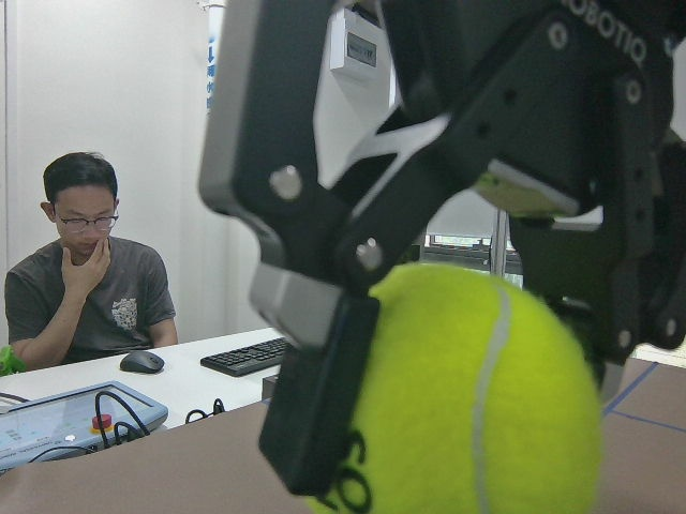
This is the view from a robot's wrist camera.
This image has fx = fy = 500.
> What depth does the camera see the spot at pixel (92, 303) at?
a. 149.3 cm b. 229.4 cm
a
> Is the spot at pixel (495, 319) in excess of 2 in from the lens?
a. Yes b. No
a
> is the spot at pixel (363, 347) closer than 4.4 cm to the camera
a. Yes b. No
b
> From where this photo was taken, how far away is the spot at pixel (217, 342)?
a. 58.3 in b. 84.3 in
a
